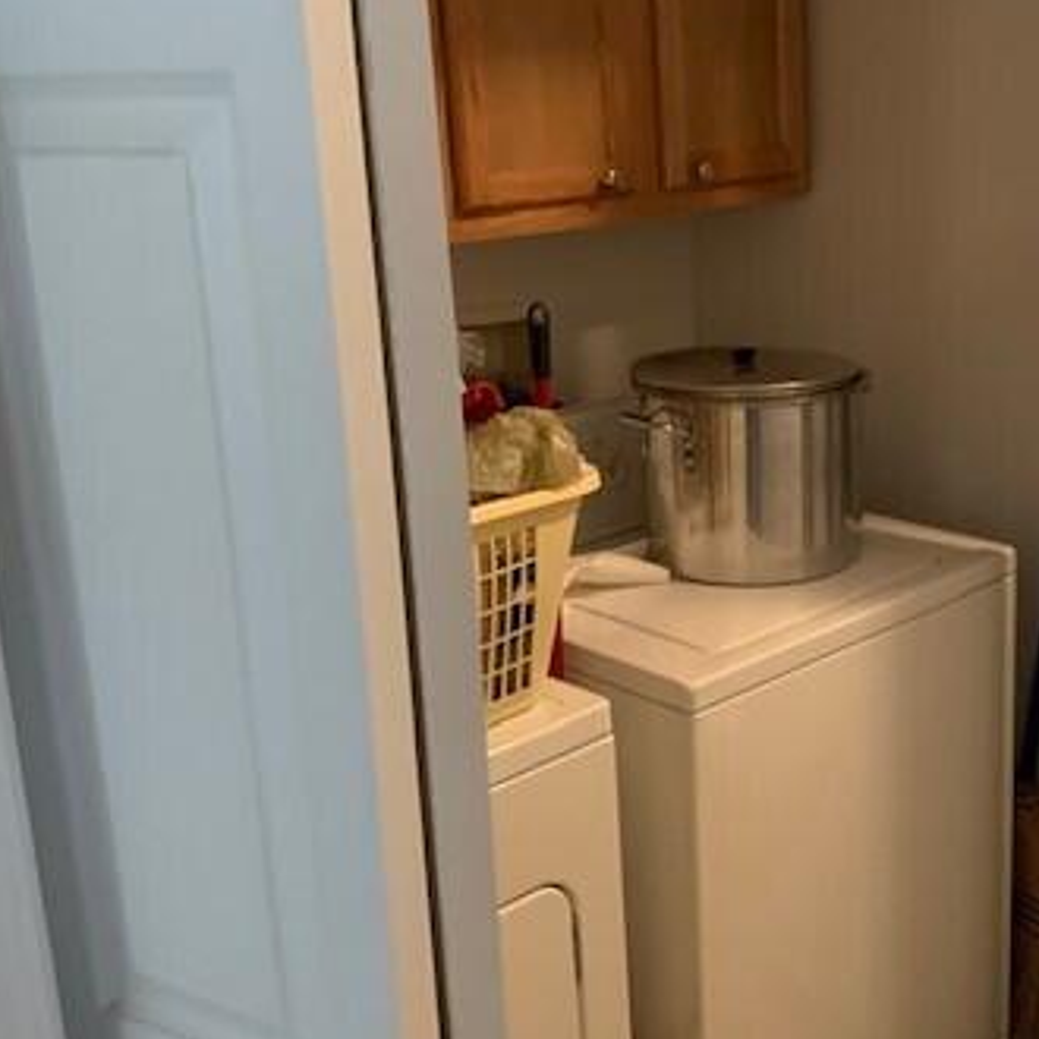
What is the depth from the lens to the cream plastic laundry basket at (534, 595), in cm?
171.8
